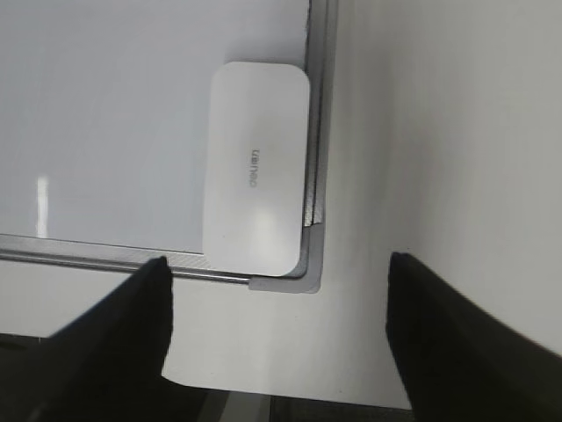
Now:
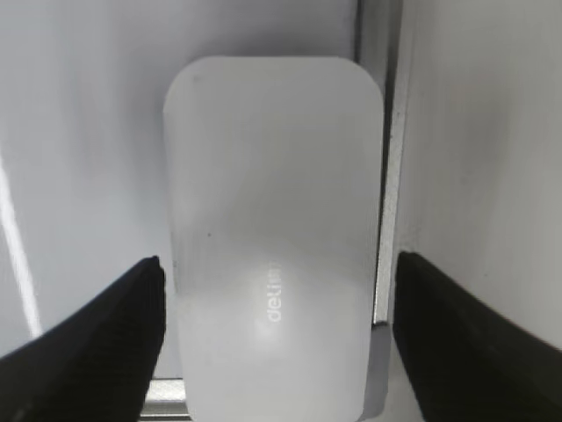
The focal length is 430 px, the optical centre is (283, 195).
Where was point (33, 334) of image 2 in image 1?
[118, 218]
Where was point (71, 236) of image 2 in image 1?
[152, 159]
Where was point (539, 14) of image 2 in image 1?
[411, 62]
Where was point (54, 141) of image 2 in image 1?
[155, 107]
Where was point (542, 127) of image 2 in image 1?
[418, 123]
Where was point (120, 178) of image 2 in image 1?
[184, 129]
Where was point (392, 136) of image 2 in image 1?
[331, 118]
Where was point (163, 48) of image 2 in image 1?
[217, 65]
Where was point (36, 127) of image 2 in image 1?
[148, 99]
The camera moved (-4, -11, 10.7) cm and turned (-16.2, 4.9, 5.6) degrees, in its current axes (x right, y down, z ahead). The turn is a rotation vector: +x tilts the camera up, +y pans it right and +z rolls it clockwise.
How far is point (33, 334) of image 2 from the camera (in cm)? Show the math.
Match in image 1: (118, 218)
Lens distortion: small
Without the rotation = (118, 218) rotated by (16.2, -4.9, -5.6) degrees = (67, 112)
Disparity in y = 112 − 334 = -222 px
Pixels from centre = 112 − 195 = -83 px
Depth = (focal length × move down − pixels from centre × move ahead) ÷ disparity = (430 × (-11) − (-83) × 10.7) ÷ (-222) = (-4730 − (-888.1)) ÷ (-222) = -3841.9 ÷ (-222) = 17.3 cm
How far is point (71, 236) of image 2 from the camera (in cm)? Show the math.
Match in image 1: (152, 159)
Lens distortion: small
Without the rotation = (152, 159) rotated by (16.2, -4.9, -5.6) degrees = (91, 44)
Disparity in y = 44 − 236 = -192 px
Pixels from centre = 44 − 195 = -151 px
Depth = (focal length × move down − pixels from centre × move ahead) ÷ disparity = (430 × (-11) − (-151) × 10.7) ÷ (-192) = (-4730 − (-1615.7)) ÷ (-192) = -3114.3 ÷ (-192) = 16.2 cm
